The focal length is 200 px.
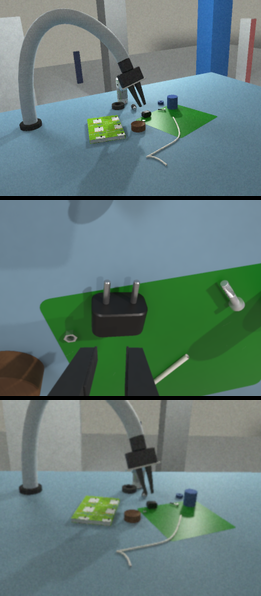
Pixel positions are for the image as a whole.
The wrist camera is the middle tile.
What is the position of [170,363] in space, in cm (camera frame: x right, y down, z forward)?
(4.6, 7.5, 23.3)

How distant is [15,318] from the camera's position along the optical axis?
0.492 feet

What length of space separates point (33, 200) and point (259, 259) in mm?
156

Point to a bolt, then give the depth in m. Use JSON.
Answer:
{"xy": [235, 301], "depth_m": 0.164}

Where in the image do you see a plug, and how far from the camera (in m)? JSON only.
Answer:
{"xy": [118, 312], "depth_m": 0.132}

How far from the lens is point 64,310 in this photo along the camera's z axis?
15.2cm

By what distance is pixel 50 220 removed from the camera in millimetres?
107

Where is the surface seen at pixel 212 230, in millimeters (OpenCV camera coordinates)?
(53, -43, 127)

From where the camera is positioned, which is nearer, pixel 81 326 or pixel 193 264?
pixel 193 264

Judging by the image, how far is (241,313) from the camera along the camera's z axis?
0.629 ft

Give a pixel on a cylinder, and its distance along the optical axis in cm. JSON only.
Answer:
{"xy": [8, 379], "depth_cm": 15.7}

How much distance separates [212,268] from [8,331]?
163 millimetres

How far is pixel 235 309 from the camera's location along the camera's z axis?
17.0 centimetres

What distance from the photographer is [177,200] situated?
4.38 inches

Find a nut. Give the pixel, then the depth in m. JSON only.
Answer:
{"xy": [70, 337], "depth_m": 0.171}

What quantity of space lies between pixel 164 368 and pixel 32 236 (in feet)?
0.644

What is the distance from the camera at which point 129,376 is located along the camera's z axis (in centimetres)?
8.6

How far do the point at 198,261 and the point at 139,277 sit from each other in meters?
0.043

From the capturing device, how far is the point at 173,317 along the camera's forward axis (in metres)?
0.179
